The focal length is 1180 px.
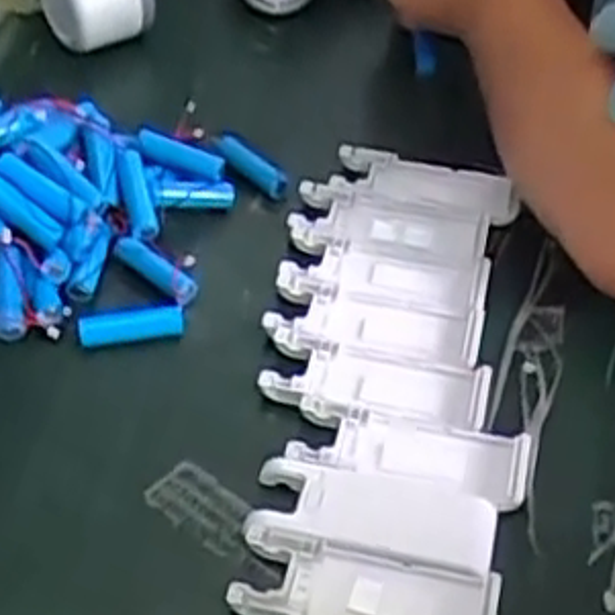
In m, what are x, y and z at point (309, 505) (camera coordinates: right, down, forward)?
(0.001, 0.084, 0.499)

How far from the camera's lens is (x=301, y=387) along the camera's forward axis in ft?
1.805

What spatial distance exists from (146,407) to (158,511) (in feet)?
0.212

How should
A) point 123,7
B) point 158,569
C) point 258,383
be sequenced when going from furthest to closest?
point 123,7 > point 258,383 > point 158,569

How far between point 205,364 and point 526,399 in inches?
6.18

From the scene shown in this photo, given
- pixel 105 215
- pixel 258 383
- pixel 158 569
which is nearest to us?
pixel 158 569

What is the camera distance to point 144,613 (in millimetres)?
472

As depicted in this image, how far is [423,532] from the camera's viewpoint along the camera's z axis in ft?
1.623

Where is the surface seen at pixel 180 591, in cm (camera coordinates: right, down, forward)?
(-5.2, 11.7, 48.3)

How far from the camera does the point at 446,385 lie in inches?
22.26

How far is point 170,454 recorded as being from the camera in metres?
0.536

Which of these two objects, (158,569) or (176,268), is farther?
(176,268)

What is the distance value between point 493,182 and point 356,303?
0.126m

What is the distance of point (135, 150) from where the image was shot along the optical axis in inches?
25.37

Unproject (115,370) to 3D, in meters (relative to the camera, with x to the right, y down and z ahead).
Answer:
(-0.094, 0.031, 0.578)

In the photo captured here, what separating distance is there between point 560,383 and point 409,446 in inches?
3.42

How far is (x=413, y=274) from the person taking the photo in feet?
2.038

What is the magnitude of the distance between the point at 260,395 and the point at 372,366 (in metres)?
0.057

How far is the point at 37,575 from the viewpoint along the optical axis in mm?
474

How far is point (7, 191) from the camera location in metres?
0.584

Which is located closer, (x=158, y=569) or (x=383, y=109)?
(x=158, y=569)

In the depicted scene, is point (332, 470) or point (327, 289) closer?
point (332, 470)
